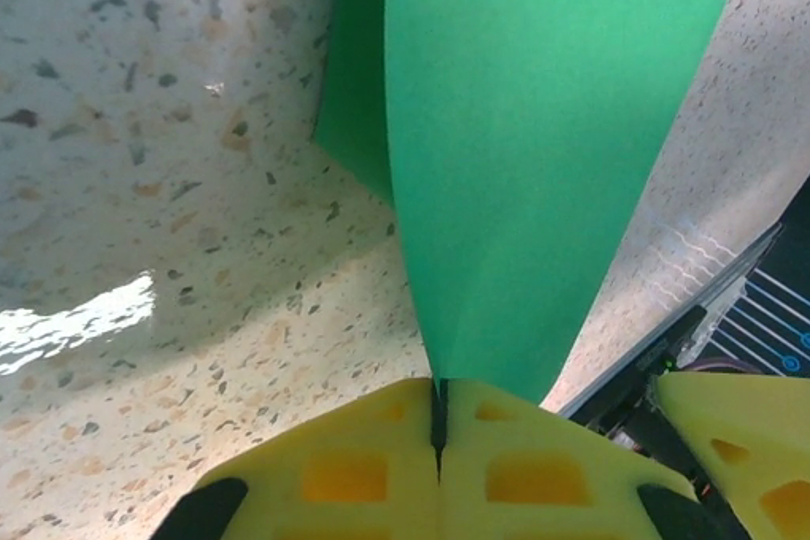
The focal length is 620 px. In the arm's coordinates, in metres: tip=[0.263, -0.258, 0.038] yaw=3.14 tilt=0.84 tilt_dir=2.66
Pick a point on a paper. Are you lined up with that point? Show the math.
Paper: pixel (558, 73)
Where the gripper would land if it went straight down: (324, 296)
Offset right in the image: about 0.048 m
Offset up in the image: about 0.027 m
Image right, in the arm's axes = (cos(yaw), sin(yaw)) = (cos(3.14), sin(3.14)) = (-1.000, 0.002)
Image up, in the arm's axes = (-sin(yaw), cos(yaw)) = (-0.002, -1.000)
Move = offset right * image right + offset up * image up = 0.048 * (-1.000, 0.002) + 0.027 * (-0.002, -1.000) = (-0.048, -0.027) m
Target = tip + move = (0.263, -0.258) + (-0.048, -0.027) = (0.215, -0.285) m
Length of the move = sqrt((-0.048)^2 + (-0.027)^2) = 0.055 m
Lined up (within 0.02 m)? 0.055 >= 0.02, so no
